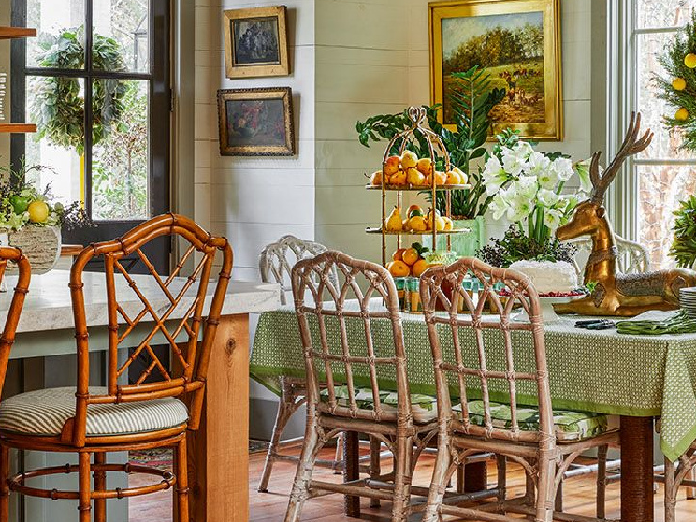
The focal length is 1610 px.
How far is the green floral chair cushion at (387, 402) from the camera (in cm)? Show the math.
Opposite edges: (322, 399), (437, 411)
Real span ≈ 38.5 cm
Span in pixels = √((437 − 322)² + (411 − 399)²) = 116 px
Depth = focal length × real span / span in pixels = 1610 × 38.5 / 116 = 534.4 cm
